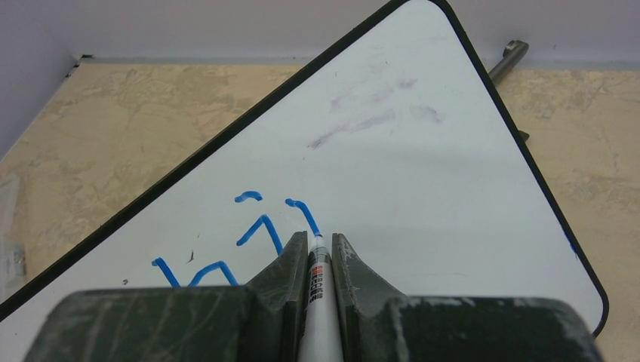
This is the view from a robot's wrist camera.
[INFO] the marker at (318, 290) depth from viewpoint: 9.9 centimeters
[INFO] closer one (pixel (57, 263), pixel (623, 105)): pixel (57, 263)
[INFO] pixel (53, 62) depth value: 68.6 centimeters
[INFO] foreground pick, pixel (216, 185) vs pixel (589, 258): pixel (216, 185)
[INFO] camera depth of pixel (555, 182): 34.9 centimeters
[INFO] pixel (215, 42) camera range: 57.8 centimeters
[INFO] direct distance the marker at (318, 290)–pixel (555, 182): 35.5 centimeters
